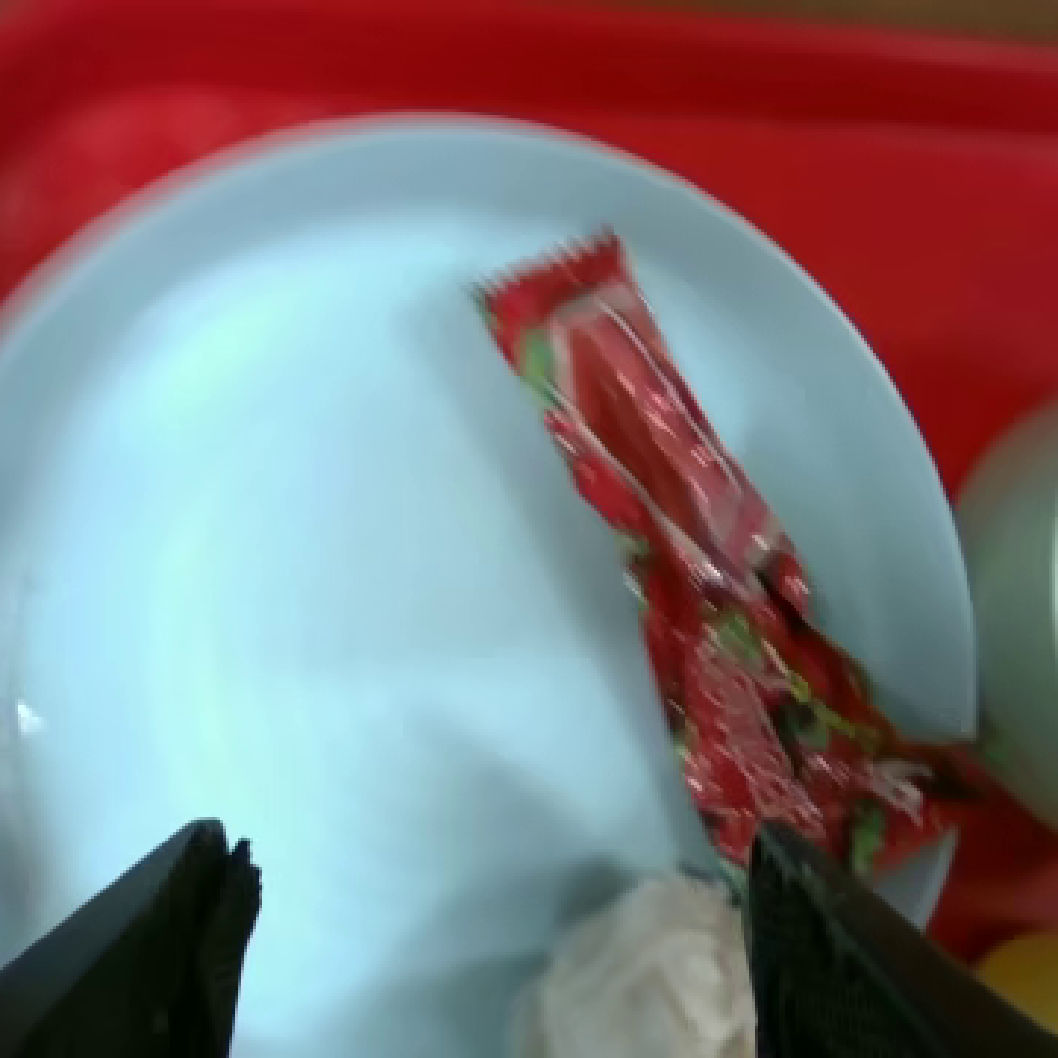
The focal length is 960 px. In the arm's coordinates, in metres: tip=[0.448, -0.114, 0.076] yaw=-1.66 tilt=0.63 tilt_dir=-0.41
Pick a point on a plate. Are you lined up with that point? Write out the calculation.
Plate: pixel (251, 606)
Spot straight below the gripper: (396, 777)
Error right in the image ≈ -0.026 m
Error up in the image ≈ 0.030 m
Image right, in the arm's axes = (cos(yaw), sin(yaw)) = (cos(-1.66), sin(-1.66)) = (-0.089, -0.996)
Image up, in the arm's axes = (-sin(yaw), cos(yaw)) = (0.996, -0.089)
Move = error right × image right + error up × image up = -0.026 × (-0.089, -0.996) + 0.030 × (0.996, -0.089) = (0.032, 0.023) m
New position = tip + move = (0.448, -0.114) + (0.032, 0.023) = (0.480, -0.091) m
Length of the move = √(0.032² + 0.023²) = 0.039 m
Lined up (within 0.02 m)? 0.039 ≥ 0.02, so no
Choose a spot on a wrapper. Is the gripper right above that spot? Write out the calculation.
Wrapper: pixel (794, 753)
Spot straight below the gripper: (396, 777)
Error right in the image ≈ 0.073 m
Error up in the image ≈ 0.005 m
Image right, in the arm's axes = (cos(yaw), sin(yaw)) = (cos(-1.66), sin(-1.66)) = (-0.089, -0.996)
Image up, in the arm's axes = (-sin(yaw), cos(yaw)) = (0.996, -0.089)
Move = error right × image right + error up × image up = 0.073 × (-0.089, -0.996) + 0.005 × (0.996, -0.089) = (-0.002, -0.073) m
New position = tip + move = (0.448, -0.114) + (-0.002, -0.073) = (0.446, -0.187) m
Length of the move = √((-0.002)² + (-0.073)²) = 0.073 m
Lined up (within 0.02 m)? 0.073 ≥ 0.02, so no
